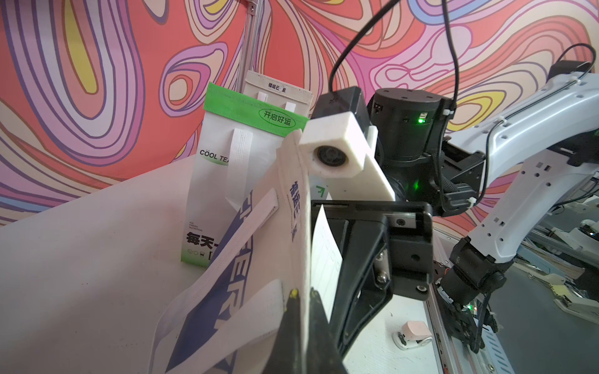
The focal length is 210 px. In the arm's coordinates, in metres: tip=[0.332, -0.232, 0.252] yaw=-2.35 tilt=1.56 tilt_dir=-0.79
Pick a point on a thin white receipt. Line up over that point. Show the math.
Thin white receipt: at (324, 255)
Spot straight below the gripper: (301, 302)
Offset right in the picture ≈ 0.013 m
Offset up in the picture ≈ 0.025 m
Picture right, in the arm's axes = (cos(yaw), sin(yaw)) = (cos(-2.35), sin(-2.35)) = (-0.703, -0.711)
Picture up, in the arm's axes = (-sin(yaw), cos(yaw)) = (0.711, -0.703)
Move = offset right × picture right + offset up × picture up = 0.013 × (-0.703, -0.711) + 0.025 × (0.711, -0.703) = (0.009, -0.027) m
Target = tip + move = (0.332, -0.232) + (0.009, -0.027) = (0.341, -0.259) m
Length of the move = √(0.009² + (-0.027)²) = 0.028 m
Lined up already (within 0.02 m)? 0.028 ≥ 0.02, so no
